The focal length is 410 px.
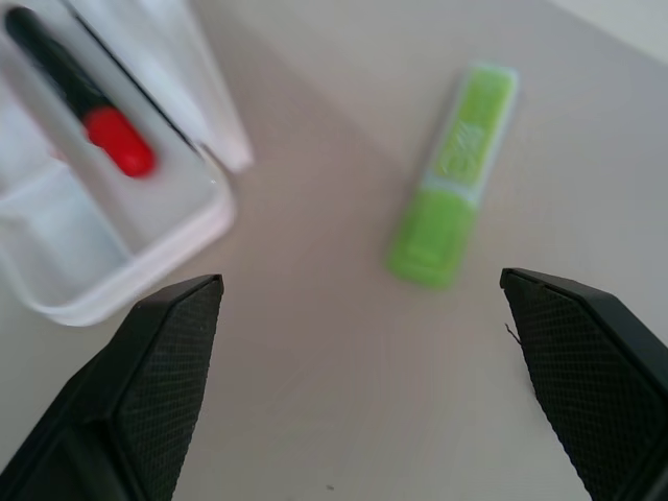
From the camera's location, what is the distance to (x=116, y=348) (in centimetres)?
6.3

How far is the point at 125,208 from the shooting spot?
0.177m

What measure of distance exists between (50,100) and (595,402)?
0.807 ft

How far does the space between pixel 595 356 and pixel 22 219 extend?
213 mm

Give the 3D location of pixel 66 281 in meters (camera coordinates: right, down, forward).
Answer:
(-0.107, 0.013, 0.167)

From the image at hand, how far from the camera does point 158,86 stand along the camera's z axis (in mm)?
198

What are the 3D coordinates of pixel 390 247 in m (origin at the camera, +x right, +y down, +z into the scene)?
(0.025, -0.001, 0.167)

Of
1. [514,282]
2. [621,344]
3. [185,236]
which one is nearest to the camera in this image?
[621,344]

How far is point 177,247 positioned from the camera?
165 millimetres

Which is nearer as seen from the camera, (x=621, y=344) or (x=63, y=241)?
(x=621, y=344)

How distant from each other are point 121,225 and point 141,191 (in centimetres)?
1.8

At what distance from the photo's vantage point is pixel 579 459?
0.071 meters

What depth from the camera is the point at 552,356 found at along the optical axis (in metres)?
0.079

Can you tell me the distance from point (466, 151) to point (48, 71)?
19.7cm

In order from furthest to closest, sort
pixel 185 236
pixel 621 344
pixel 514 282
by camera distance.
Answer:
pixel 185 236, pixel 514 282, pixel 621 344

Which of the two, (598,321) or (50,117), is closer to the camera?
(598,321)

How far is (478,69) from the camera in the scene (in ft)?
0.616

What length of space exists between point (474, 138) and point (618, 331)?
122mm

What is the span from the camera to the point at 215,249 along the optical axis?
0.546 feet

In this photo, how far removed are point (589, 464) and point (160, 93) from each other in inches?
8.33

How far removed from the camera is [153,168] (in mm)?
183

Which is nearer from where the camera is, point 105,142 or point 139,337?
point 139,337

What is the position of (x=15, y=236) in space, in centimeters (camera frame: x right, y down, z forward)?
(-13.6, -0.6, 17.7)
